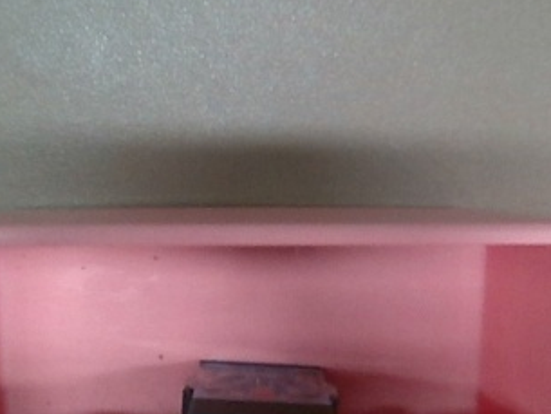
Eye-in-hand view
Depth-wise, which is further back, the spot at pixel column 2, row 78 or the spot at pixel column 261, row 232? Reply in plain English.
Seen from the camera, of the spot at pixel column 2, row 78 and the spot at pixel column 261, row 232 the further one is the spot at pixel column 2, row 78.

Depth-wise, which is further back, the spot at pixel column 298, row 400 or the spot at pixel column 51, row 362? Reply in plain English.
Seen from the camera, of the spot at pixel column 298, row 400 and the spot at pixel column 51, row 362 the further one is the spot at pixel column 51, row 362.

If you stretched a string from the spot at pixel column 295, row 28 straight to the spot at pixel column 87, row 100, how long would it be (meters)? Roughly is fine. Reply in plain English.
In the real scene, the spot at pixel column 295, row 28 and the spot at pixel column 87, row 100 are separated by 0.05 m, point to point.

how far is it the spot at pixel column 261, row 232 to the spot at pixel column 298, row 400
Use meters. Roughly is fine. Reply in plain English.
The distance separating the spot at pixel column 261, row 232 and the spot at pixel column 298, row 400 is roughly 0.05 m.

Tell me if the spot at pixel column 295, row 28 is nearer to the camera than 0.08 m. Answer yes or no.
No

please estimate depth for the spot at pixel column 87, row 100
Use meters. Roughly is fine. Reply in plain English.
The spot at pixel column 87, row 100 is at a depth of 0.17 m.

